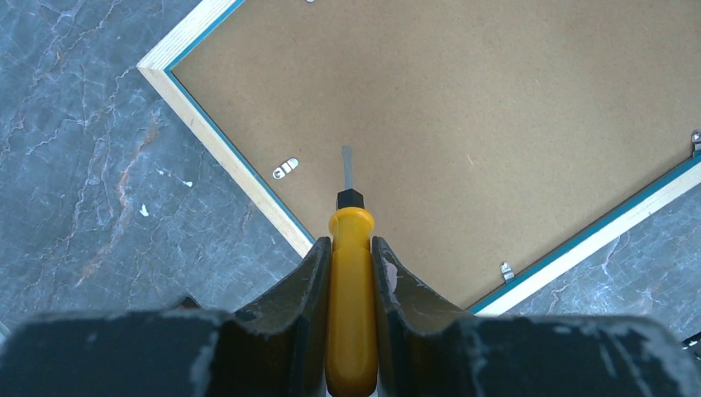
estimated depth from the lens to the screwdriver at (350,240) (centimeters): 14
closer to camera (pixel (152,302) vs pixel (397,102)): pixel (397,102)
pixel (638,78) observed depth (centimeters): 27
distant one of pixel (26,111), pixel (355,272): pixel (26,111)
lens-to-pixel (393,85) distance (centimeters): 27
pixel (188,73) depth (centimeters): 27
